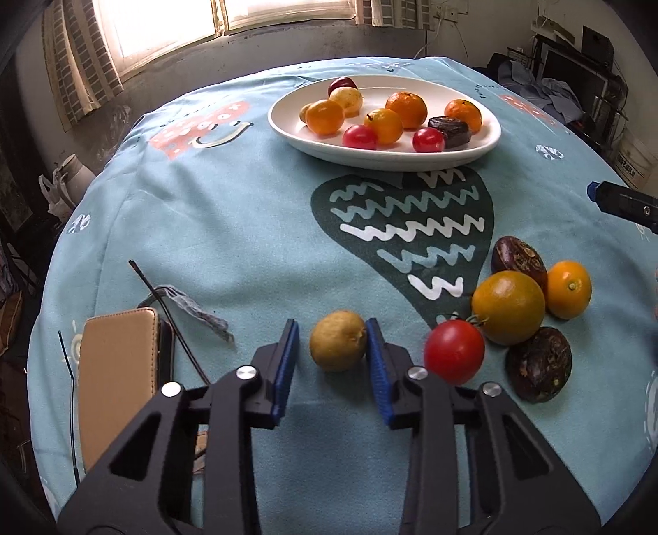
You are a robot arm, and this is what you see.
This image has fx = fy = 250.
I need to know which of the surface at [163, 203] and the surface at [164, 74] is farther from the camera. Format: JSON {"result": "surface at [164, 74]"}
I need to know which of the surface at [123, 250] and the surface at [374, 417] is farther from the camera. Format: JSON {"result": "surface at [123, 250]"}
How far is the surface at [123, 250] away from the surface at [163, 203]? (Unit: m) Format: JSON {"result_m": 0.058}
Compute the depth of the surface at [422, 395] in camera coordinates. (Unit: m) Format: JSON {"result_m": 0.065}
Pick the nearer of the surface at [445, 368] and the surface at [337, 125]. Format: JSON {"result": "surface at [445, 368]"}
